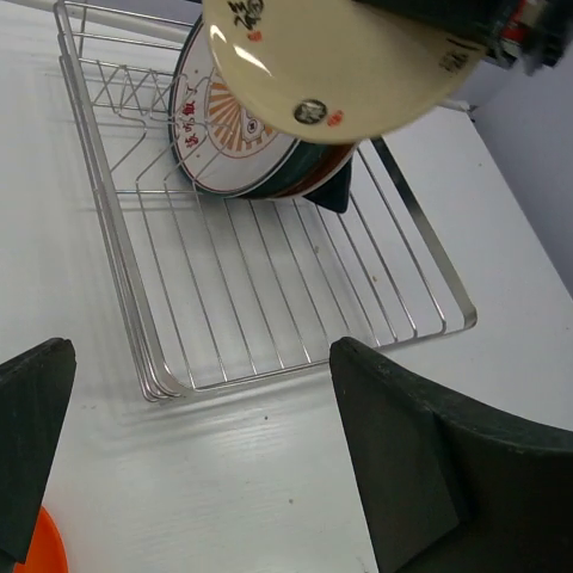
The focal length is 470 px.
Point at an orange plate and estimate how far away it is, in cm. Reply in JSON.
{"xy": [45, 555], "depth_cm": 28.8}
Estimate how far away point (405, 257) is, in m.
0.58
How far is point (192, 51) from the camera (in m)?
0.47
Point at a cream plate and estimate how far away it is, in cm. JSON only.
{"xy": [330, 71], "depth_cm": 24.8}
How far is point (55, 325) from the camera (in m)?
0.37
